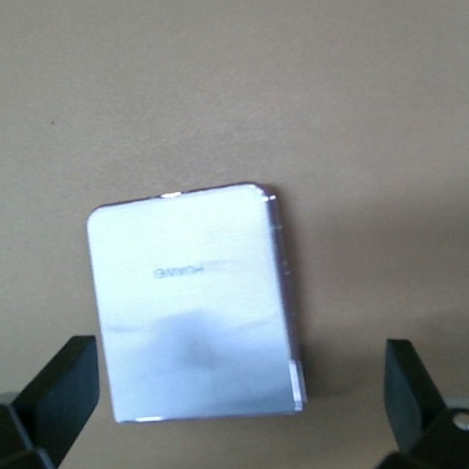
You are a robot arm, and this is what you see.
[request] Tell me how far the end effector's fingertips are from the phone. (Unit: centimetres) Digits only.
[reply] 3.8
